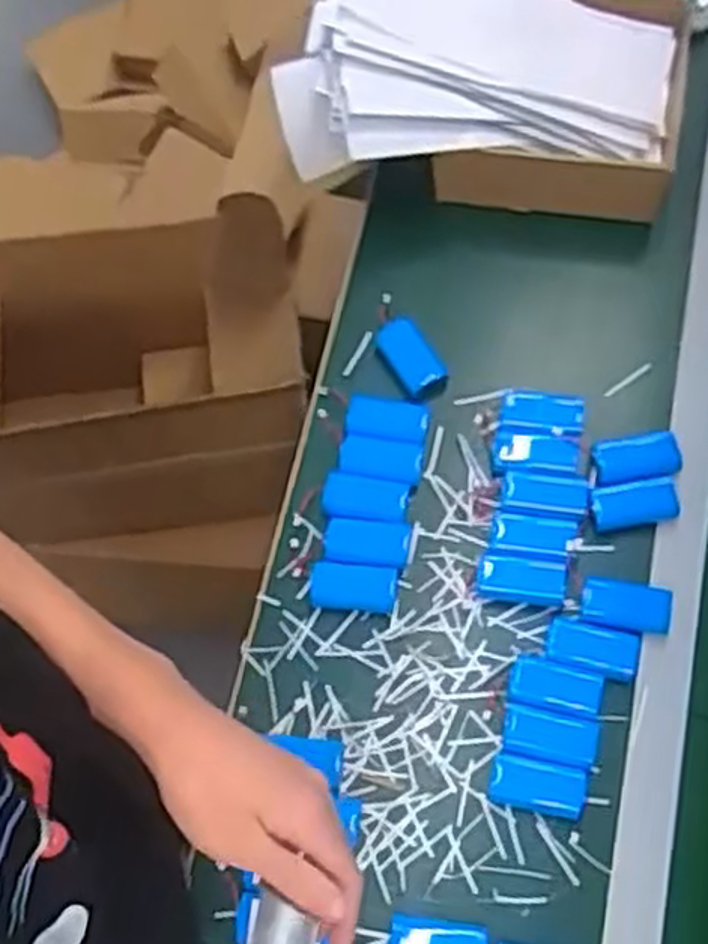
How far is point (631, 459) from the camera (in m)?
0.822
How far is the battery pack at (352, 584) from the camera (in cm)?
82.1
